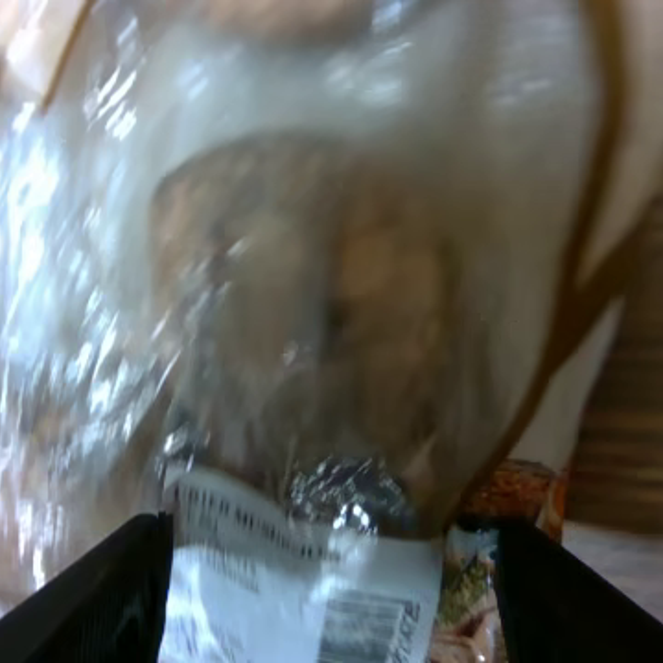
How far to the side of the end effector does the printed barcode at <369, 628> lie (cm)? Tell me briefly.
Looks like 0.5cm to the right.
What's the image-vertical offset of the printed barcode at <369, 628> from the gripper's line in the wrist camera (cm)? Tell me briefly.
About 1.2cm down.
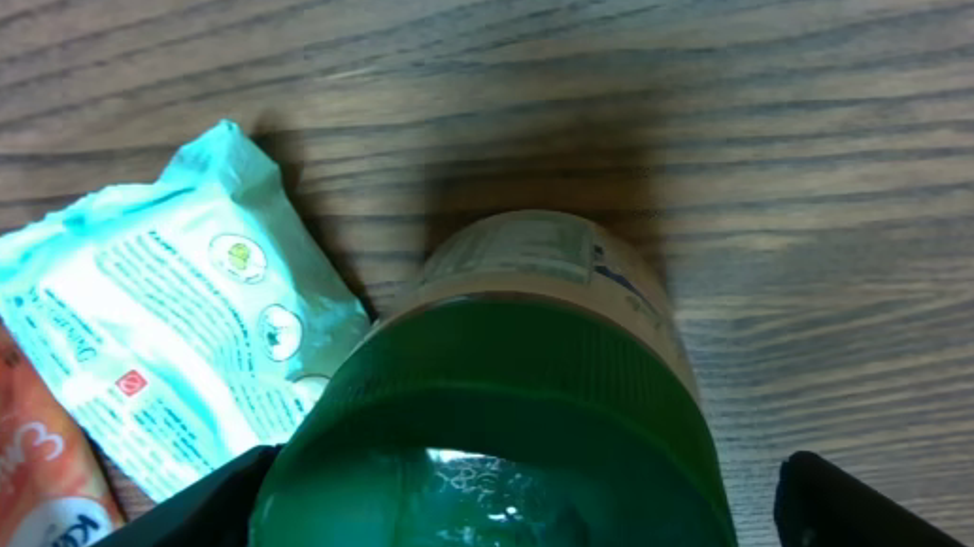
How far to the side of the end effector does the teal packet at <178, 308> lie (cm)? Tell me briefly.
Looks like 8.0cm to the left.
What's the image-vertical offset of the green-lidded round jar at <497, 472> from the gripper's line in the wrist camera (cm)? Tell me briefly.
About 2.3cm up.
